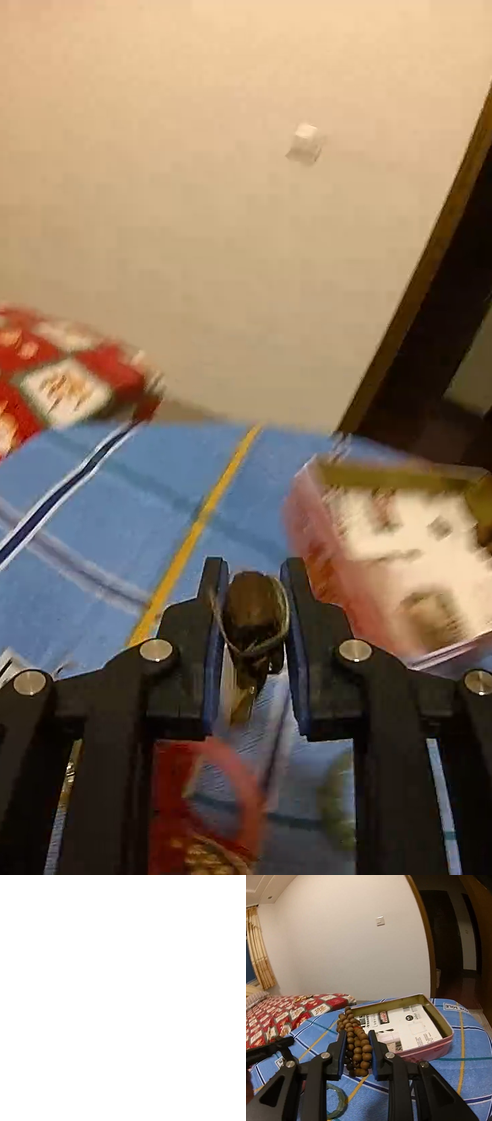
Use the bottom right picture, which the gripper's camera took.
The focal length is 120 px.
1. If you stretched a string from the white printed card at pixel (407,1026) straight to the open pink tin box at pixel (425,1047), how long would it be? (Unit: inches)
4.1in
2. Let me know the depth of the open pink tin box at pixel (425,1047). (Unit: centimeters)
14.0cm
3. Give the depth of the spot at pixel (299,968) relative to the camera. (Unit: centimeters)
174.2cm
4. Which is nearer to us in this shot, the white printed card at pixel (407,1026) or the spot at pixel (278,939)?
the white printed card at pixel (407,1026)
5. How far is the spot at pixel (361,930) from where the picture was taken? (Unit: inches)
44.7in
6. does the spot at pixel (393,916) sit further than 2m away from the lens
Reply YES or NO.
NO
